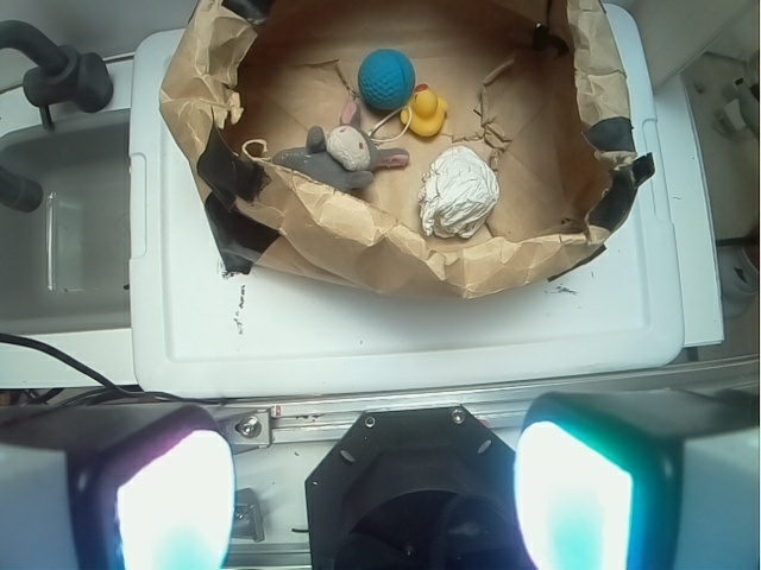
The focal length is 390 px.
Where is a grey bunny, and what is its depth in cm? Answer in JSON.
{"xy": [341, 159], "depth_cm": 25.3}
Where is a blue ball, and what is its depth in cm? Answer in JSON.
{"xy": [387, 74], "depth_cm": 26.1}
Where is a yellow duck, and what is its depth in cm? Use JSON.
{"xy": [429, 107], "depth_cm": 27.3}
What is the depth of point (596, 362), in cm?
27.7
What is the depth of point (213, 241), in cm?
29.4
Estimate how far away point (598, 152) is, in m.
0.199
